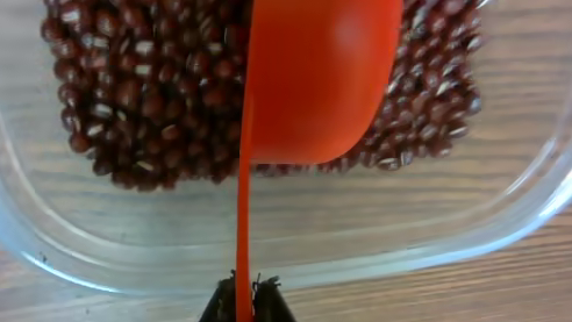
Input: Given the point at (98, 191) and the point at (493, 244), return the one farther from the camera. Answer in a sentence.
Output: The point at (493, 244) is farther.
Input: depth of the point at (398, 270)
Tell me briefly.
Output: Around 21.4 cm.
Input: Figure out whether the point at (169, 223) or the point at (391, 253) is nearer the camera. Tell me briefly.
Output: Should be the point at (169, 223).
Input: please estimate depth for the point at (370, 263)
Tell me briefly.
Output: 20.7 cm.
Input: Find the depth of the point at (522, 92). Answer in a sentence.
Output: I'd estimate 18.4 cm.
